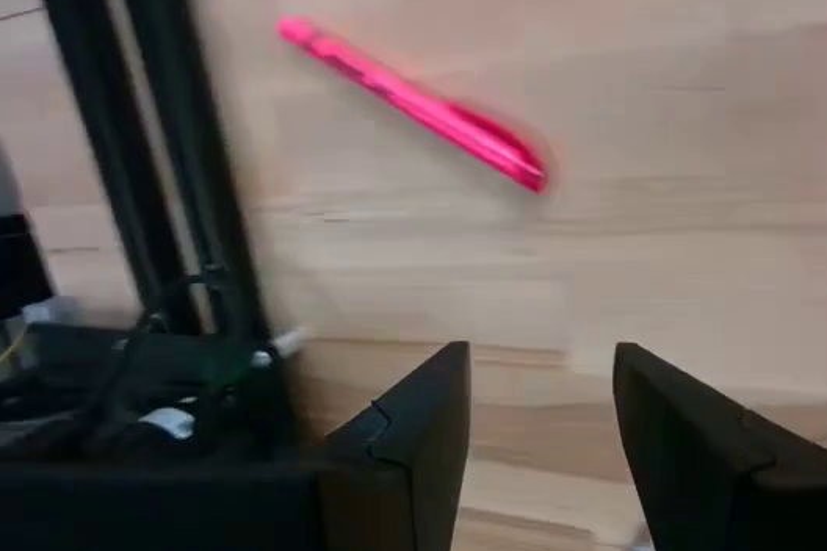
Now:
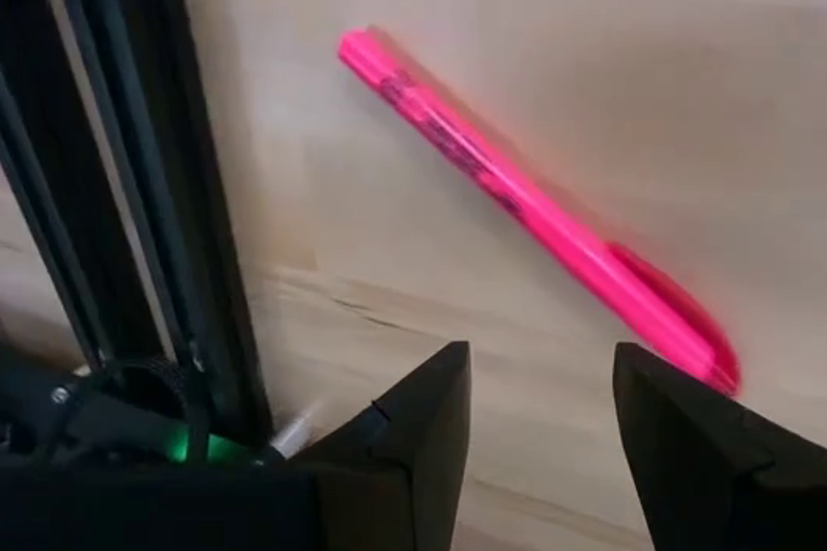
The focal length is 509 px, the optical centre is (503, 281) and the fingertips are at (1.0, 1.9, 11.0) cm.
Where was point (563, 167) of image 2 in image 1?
[416, 67]
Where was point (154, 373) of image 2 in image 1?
[186, 294]
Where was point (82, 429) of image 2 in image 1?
[140, 360]
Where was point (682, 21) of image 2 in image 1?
out of view
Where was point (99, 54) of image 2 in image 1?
[148, 74]
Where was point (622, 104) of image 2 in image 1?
[434, 17]
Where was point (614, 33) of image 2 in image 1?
out of view
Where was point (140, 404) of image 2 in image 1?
[179, 333]
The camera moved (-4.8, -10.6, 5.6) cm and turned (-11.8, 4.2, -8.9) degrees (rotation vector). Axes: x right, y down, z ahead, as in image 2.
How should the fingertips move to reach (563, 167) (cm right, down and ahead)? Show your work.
Match in image 1: (416, 67)
Lens distortion: small
Corrected for the turn = (416, 67) rotated by (11.8, -4.2, 8.9) degrees = (412, -90)
Disparity in y = -90 - 167 = -257 px
Pixels from centre = -90 - 281 = -371 px
Depth = (focal length × move down - pixels from centre × move ahead) / disparity = (509 × (-10.6) - (-371) × 5.6) / (-257) = (-5395.4 - (-2077.6)) / (-257) = -3317.8 / (-257) = 12.9 cm
Right of the camera = (x - centre x) × depth / focal length = (563 - 503) × 12.9 / 509 = 1.5 cm
Down from the camera = (y - centre y) × depth / focal length = (167 - 281) × 12.9 / 509 = -2.9 cm
Offset = (right, down, depth) - fingertips = (1.5, -2.9, 12.9) - (1.0, 1.9, 11.0) = (0.5, -4.8, 1.9) cm
Between the fingers? no
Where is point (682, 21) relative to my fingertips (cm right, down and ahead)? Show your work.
Match in image 1: out of view, so can't triangulate
Depth ≈ 10.6 cm
Right of the camera = (x - centre x) × depth / focal length = (682 - 503) × 10.6 / 509 = 3.7 cm
Down from the camera = (y - centre y) × depth / focal length = (21 - 281) × 10.6 / 509 = -5.4 cm
Offset = (right, down, depth) - fingertips = (3.7, -5.4, 10.6) - (1.0, 1.9, 11.0) = (2.7, -7.3, -0.4) cm
Between the fingers? no
